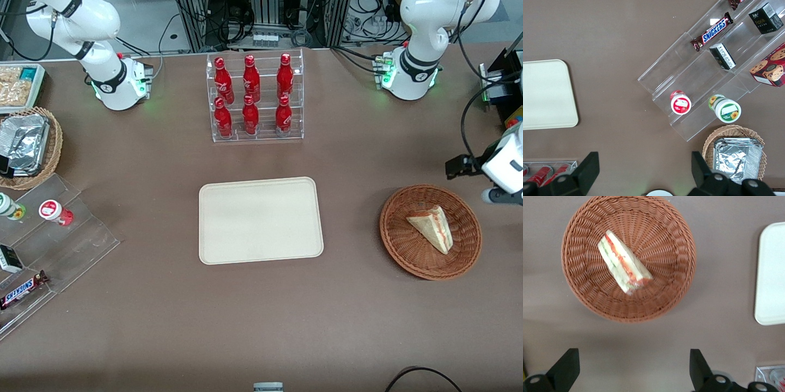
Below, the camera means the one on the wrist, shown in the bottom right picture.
To face the reddish-brown wicker basket at pixel <581, 245> head-on, the hand should translate 14.3 centimeters left and 11.1 centimeters up.
Relative to my fingers, the sandwich at pixel <624, 263> is on my left.
